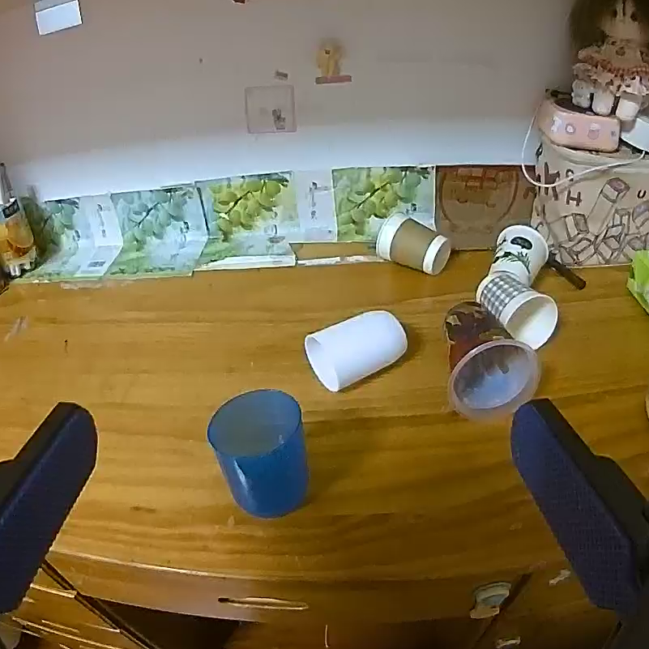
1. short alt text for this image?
Open gripper facing a messy wooden desktop
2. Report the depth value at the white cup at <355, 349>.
48.6 centimetres
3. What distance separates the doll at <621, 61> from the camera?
52.4 centimetres
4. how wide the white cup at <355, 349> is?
6.3 centimetres
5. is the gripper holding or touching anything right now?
No, the two jaws are open and not touching anything.
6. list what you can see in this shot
A wooden desk with several cups, green fruit-print sheets along the wall, a doll, a patterned bin, part of a bottle and two dark gripper jaws.
